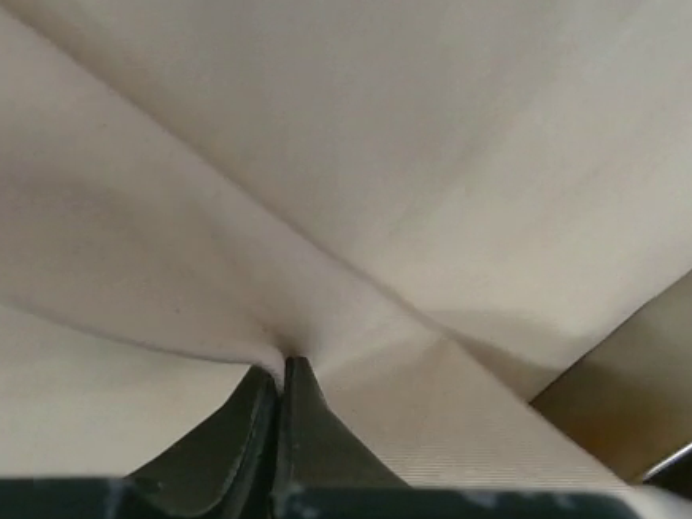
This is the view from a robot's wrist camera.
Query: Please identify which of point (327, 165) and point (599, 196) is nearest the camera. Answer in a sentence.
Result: In this photo, of point (327, 165) and point (599, 196), the one closer to the camera is point (327, 165).
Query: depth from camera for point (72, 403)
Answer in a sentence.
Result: Relative to the camera, point (72, 403) sits at a depth of 6.2 in.
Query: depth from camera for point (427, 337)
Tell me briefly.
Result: From the lens, point (427, 337) is about 6.9 in away.
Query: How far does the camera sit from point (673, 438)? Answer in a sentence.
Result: From the viewpoint of this photo, point (673, 438) is 6.3 in away.
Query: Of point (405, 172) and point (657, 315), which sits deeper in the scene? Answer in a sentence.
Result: Given point (405, 172) and point (657, 315), the farther one from the lens is point (657, 315).
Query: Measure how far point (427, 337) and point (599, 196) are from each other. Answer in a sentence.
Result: The vector from point (427, 337) to point (599, 196) has a length of 2.3 in.
